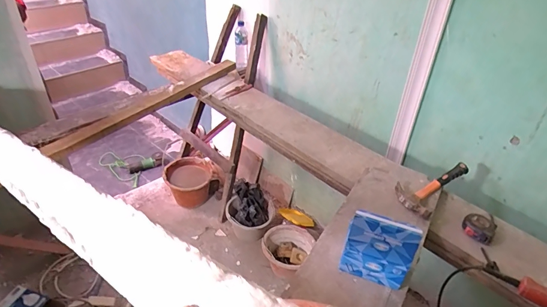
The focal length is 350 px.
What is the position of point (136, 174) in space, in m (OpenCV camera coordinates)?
(-0.995, 0.150, 2.522)

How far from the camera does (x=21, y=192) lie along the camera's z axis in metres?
0.494

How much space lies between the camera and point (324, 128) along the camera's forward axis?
4.168ft

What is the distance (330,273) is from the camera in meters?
0.734

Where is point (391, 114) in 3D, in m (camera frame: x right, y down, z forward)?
(0.476, -0.155, 1.396)

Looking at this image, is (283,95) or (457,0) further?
(283,95)

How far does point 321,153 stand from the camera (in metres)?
1.135

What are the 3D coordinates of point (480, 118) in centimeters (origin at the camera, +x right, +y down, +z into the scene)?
(66.8, -11.3, 111.9)

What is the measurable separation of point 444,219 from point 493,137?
1.291ft

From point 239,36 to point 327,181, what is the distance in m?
0.999

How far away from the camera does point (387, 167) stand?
42.57 inches

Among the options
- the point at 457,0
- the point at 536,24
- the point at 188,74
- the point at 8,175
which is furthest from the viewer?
the point at 188,74

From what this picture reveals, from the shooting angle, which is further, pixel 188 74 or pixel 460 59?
pixel 188 74

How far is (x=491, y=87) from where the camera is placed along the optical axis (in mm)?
1066

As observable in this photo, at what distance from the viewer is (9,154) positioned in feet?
1.845

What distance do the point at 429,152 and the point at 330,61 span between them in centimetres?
54.5

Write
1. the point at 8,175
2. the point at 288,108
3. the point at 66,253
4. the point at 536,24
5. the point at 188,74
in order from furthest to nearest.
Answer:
the point at 66,253
the point at 188,74
the point at 288,108
the point at 536,24
the point at 8,175

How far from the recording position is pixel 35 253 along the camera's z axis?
5.531 feet

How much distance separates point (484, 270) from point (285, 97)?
46.65 inches

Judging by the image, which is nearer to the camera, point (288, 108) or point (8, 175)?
point (8, 175)

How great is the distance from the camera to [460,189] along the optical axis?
1245 mm

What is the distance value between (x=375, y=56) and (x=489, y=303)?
3.575 ft

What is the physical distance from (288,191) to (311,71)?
0.763m
